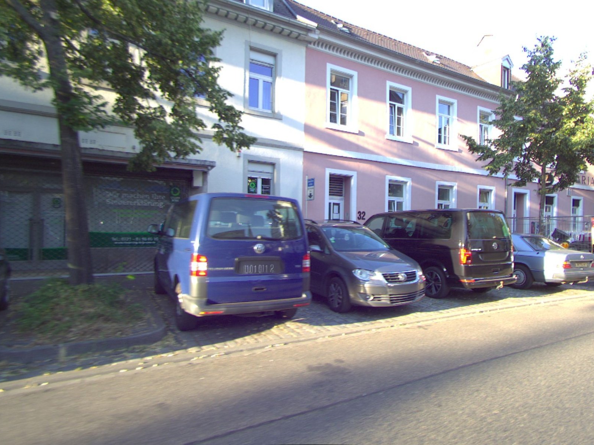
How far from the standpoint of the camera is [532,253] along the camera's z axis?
894 centimetres

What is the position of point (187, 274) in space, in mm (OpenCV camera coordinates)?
(-1422, 650, 4836)

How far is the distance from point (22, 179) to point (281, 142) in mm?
7580

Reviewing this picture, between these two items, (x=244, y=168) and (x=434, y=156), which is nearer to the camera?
(x=244, y=168)

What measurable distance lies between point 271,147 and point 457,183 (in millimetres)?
9716

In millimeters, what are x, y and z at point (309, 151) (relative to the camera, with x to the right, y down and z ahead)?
(475, -2528, 13537)

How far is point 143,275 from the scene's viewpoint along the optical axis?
10.2 meters

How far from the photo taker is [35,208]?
10.3 m

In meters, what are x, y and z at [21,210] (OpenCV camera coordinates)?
(-7.46, -0.30, 10.31)

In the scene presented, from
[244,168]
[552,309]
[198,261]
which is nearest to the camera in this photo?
[198,261]

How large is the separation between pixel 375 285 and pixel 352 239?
8.54 ft

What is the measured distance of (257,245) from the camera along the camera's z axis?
5.06 m

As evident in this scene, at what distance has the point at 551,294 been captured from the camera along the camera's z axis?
818 cm

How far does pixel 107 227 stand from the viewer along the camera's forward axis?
1122cm

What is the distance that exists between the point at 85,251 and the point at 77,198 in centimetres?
83

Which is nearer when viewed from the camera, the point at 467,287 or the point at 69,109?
the point at 69,109

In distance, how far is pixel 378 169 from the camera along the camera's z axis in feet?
49.3

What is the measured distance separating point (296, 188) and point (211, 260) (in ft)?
28.5

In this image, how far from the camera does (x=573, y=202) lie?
22.7 m

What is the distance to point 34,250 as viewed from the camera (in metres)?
10.2

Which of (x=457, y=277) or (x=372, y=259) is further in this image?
(x=457, y=277)

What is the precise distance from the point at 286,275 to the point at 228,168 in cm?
765

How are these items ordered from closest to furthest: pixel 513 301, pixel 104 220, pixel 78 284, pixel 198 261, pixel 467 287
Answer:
pixel 198 261 → pixel 78 284 → pixel 513 301 → pixel 467 287 → pixel 104 220
